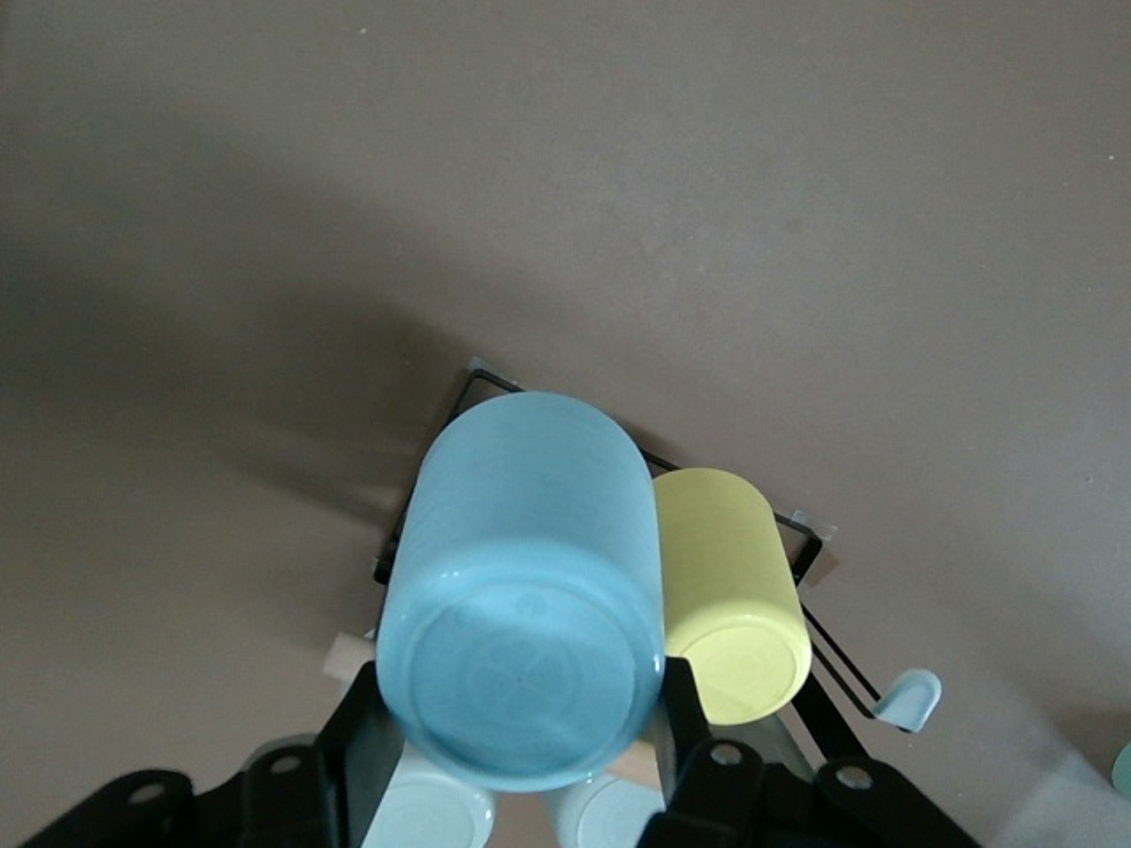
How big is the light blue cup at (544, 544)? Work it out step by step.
Physical span ≈ 9.8 cm
Edges: (490, 786), (577, 402)
Span in pixels = √((577 − 490)² + (786 − 402)²) = 394 px
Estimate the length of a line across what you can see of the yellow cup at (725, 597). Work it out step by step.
Physical span ≈ 10.1 cm
Edges: (692, 468), (757, 718)
Span in pixels = √((757 − 692)² + (718 − 468)²) = 258 px
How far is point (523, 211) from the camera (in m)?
0.338
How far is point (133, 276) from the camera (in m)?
0.326
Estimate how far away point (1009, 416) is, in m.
0.407
